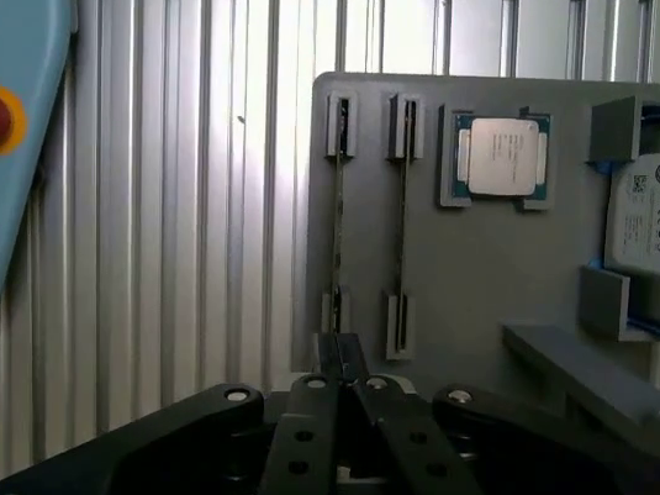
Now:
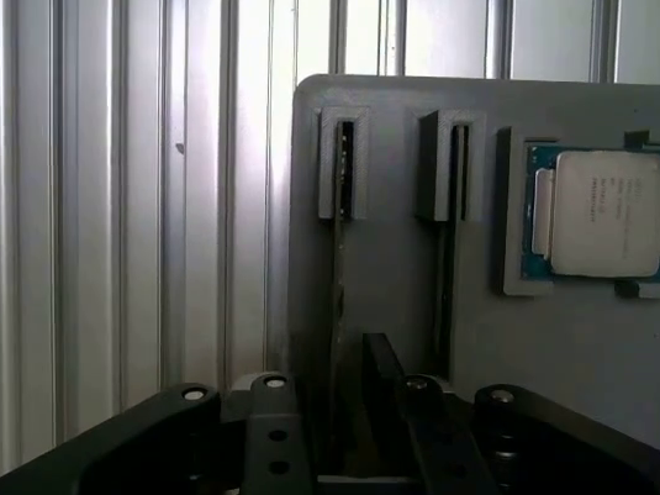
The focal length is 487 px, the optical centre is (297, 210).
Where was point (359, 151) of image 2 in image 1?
[351, 117]
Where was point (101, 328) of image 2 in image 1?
[192, 231]
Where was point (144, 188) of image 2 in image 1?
[220, 143]
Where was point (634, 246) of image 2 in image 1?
[519, 175]
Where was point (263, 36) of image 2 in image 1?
[294, 48]
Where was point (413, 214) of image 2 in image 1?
[386, 158]
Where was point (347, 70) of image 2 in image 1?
[346, 70]
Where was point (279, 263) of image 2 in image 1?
[303, 190]
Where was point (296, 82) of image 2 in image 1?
[314, 77]
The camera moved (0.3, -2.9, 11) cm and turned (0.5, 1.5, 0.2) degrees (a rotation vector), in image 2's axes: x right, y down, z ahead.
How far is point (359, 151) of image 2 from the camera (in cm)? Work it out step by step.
Match in image 1: (351, 117)
Lens distortion: small
Without the rotation = (351, 117) rotated by (-0.5, -1.5, -0.2) degrees = (338, 121)
Shift in y = 121 − 151 = -30 px
Pixels from centre = 121 − 210 = -89 px
Depth = (focal length × move down − pixels from centre × move ahead) / shift = (487 × (-2.9) − (-89) × 11) / (-30) = (-1412.3 − (-979)) / (-30) = -433.3 / (-30) = 14.4 cm
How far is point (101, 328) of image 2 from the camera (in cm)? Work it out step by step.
Match in image 1: (192, 231)
Lens distortion: small
Without the rotation = (192, 231) rotated by (-0.5, -1.5, -0.2) degrees = (179, 236)
Shift in y = 236 − 328 = -92 px
Pixels from centre = 236 − 210 = 26 px
Depth = (focal length × move down − pixels from centre × move ahead) / shift = (487 × (-2.9) − 26 × 11) / (-92) = (-1412.3 − 286) / (-92) = -1698.3 / (-92) = 18.5 cm
